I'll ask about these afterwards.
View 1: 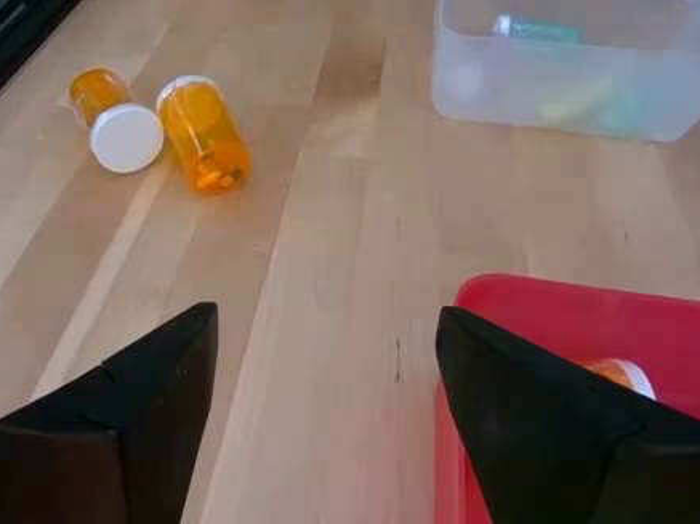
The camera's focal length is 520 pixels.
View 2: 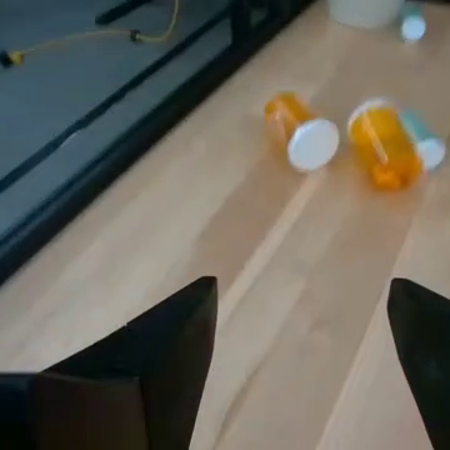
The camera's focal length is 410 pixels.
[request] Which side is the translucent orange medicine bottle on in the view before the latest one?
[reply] left
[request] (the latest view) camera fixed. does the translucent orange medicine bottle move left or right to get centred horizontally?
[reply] left
